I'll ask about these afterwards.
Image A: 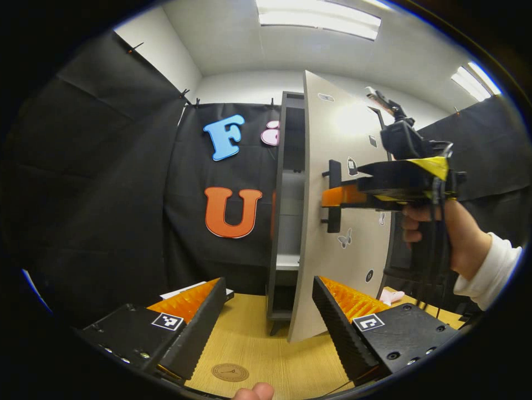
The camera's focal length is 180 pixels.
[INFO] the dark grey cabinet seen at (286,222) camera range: 27.8 inches.
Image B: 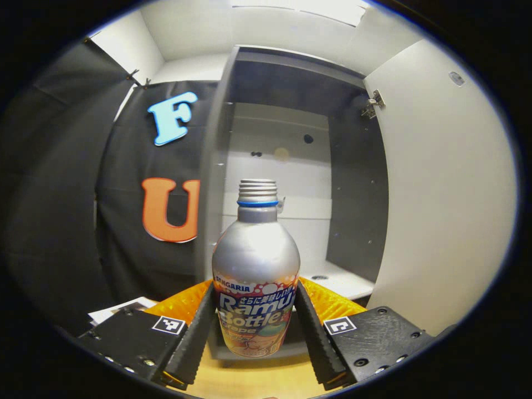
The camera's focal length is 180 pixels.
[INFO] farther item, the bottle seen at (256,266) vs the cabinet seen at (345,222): The cabinet.
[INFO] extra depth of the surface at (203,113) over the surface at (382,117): 17.6 inches.
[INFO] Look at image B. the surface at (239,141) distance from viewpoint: 21.1 inches.
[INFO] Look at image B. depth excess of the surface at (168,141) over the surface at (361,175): 11.0 inches.
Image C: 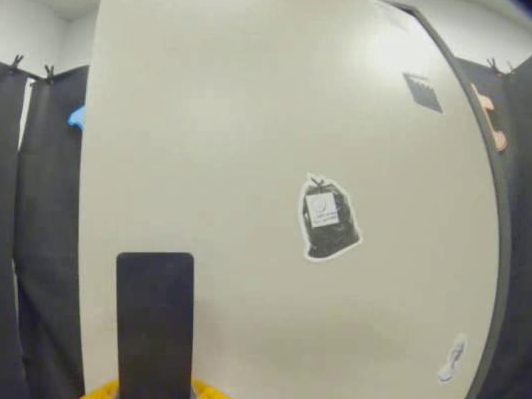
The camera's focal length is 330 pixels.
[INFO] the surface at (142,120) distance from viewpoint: 6.4 inches.
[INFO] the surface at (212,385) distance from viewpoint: 5.4 inches.
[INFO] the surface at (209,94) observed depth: 6.7 inches.
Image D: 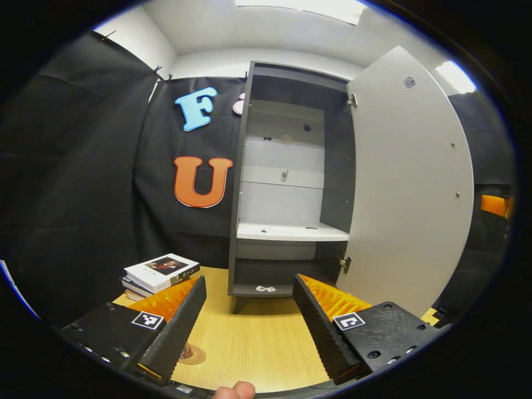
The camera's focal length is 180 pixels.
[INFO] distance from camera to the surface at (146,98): 26.8 inches.
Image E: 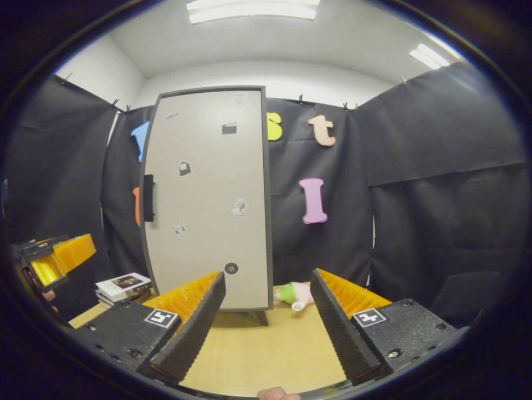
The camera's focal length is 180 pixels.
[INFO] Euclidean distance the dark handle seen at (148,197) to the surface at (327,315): 19.9 inches.
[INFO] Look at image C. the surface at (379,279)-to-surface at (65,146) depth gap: 28.5 inches.
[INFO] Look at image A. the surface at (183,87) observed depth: 49.0 inches.
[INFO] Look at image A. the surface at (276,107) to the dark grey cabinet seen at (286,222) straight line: 39.0 inches.
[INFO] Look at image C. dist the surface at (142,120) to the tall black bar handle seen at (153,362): 5.5 inches.
